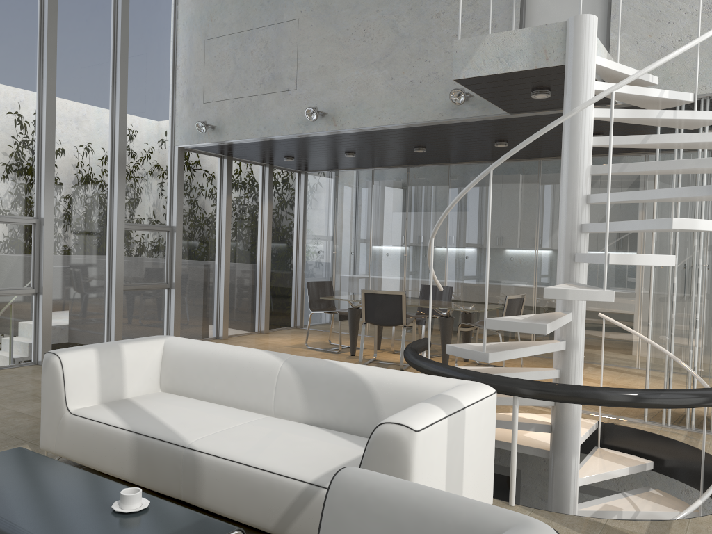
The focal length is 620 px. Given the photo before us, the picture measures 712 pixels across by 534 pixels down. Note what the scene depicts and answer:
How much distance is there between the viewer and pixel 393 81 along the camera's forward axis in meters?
6.43

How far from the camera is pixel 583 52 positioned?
4.14m

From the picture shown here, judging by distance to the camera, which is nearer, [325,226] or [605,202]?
[605,202]

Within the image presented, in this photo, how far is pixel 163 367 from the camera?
4.21m

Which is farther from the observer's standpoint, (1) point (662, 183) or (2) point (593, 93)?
(1) point (662, 183)

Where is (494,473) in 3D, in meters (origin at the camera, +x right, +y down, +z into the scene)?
(1.51, 2.25, 6.72)

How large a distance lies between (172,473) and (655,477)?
474cm

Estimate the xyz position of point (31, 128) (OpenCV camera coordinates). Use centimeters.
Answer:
(-353, -150, 670)

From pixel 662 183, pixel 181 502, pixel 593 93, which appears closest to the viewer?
pixel 181 502

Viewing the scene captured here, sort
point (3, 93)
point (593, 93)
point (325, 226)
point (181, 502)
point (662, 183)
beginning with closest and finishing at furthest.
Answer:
1. point (181, 502)
2. point (593, 93)
3. point (662, 183)
4. point (3, 93)
5. point (325, 226)

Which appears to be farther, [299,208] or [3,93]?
[299,208]

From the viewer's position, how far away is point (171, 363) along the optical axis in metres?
4.17

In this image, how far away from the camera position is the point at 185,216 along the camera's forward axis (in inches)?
336

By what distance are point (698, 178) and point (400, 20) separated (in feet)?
10.7

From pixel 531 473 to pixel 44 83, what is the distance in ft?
22.0

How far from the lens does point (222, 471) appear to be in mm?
2935

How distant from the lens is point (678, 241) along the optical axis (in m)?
5.03

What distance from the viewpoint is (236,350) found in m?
3.98

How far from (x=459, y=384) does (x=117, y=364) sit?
7.30 ft

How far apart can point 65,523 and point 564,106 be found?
379 centimetres

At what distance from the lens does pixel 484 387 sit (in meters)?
3.07

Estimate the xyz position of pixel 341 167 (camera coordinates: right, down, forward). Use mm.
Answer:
(-240, -1594, 9917)

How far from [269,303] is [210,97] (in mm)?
3444
